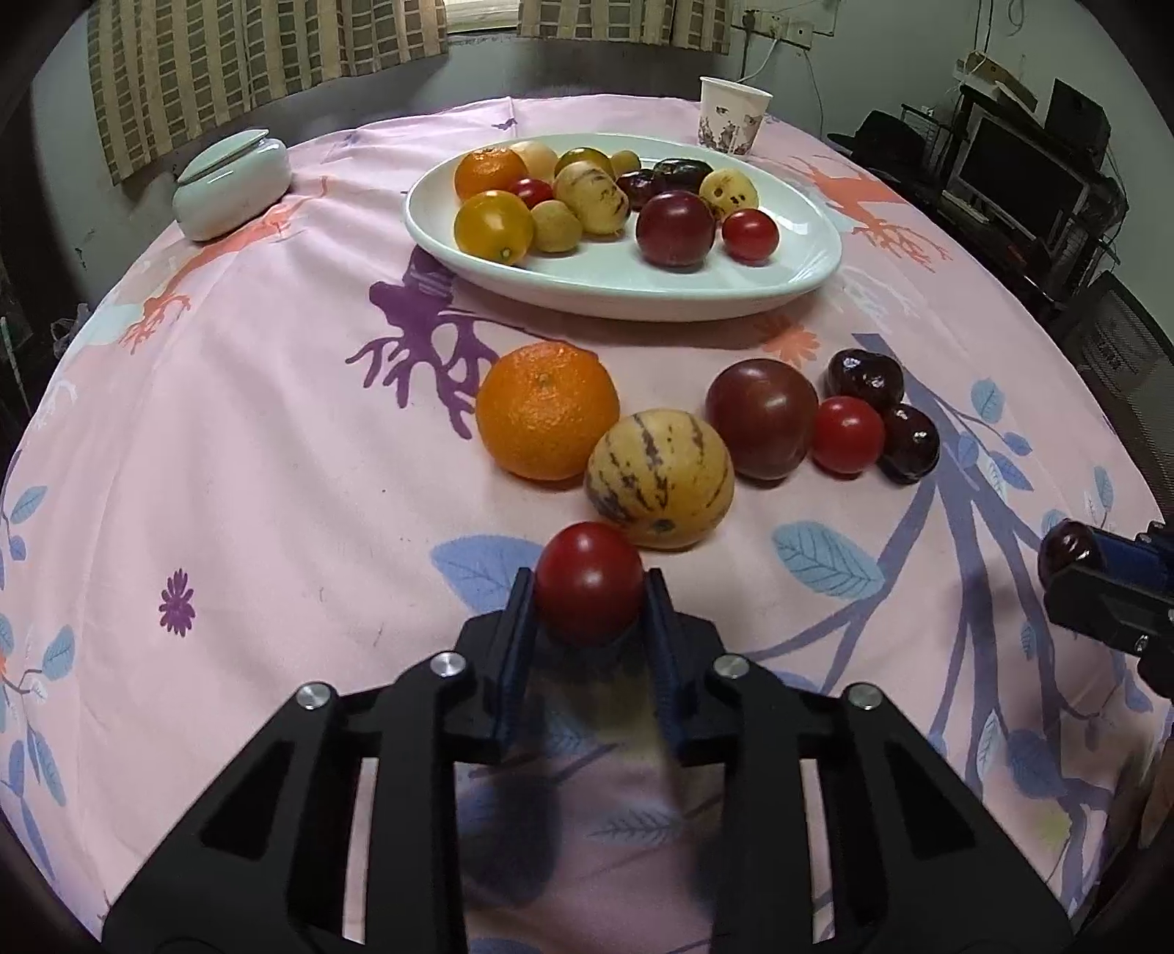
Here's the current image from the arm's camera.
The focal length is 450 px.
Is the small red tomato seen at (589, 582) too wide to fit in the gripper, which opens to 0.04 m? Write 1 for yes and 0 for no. 0
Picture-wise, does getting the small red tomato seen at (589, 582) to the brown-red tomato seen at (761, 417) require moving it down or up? Up.
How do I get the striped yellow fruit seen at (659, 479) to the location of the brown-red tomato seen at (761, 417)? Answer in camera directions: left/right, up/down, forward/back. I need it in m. Right 0.036 m, up 0.018 m, forward 0.022 m.
